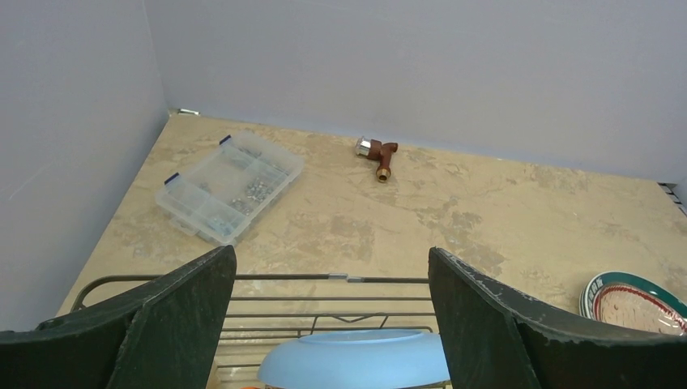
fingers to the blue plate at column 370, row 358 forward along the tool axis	0.5cm
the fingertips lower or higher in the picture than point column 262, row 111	lower
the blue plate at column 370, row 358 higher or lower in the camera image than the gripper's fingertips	lower
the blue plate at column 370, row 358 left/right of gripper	right
